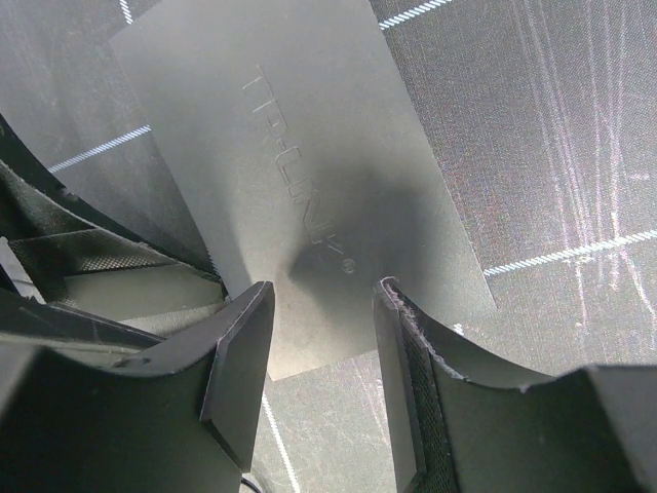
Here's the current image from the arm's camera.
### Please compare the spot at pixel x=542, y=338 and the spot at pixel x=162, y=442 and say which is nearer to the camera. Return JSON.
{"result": "spot at pixel x=162, y=442"}

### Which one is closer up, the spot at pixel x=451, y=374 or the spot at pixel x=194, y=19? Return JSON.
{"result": "spot at pixel x=451, y=374"}

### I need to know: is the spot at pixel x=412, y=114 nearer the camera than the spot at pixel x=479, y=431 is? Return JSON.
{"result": false}

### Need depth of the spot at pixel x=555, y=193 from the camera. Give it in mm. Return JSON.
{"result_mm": 156}

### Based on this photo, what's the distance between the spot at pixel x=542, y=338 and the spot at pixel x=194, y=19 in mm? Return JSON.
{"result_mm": 189}

